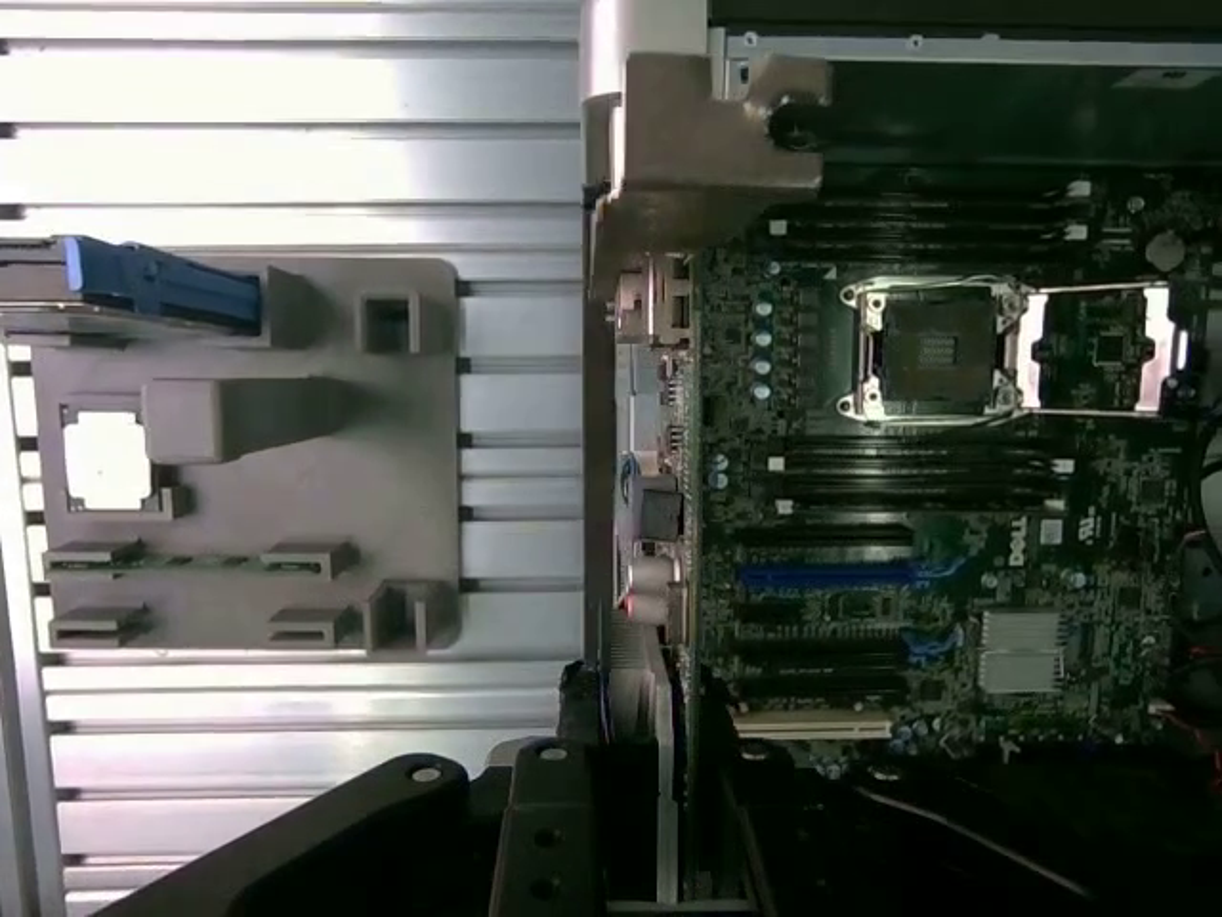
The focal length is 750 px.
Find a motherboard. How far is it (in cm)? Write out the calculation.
Pixel: (940, 373)
Endpoints: (938, 753), (950, 180)
Apparent span = √((950 − 938)² + (753 − 180)²) = 573 px
True span ≈ 30.2 cm
Depth = focal length × true span / apparent span = 750 × 30.2 / 573 = 39.5 cm
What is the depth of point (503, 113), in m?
0.381
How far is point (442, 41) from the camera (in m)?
0.376
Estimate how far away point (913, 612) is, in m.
0.399
